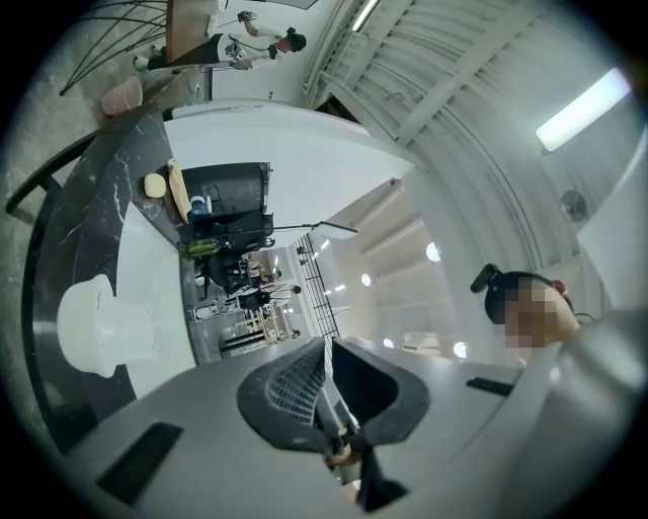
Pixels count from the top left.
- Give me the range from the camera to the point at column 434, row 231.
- 1.34 m
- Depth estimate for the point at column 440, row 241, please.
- 1.31 m
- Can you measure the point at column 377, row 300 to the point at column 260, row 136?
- 6.63 m
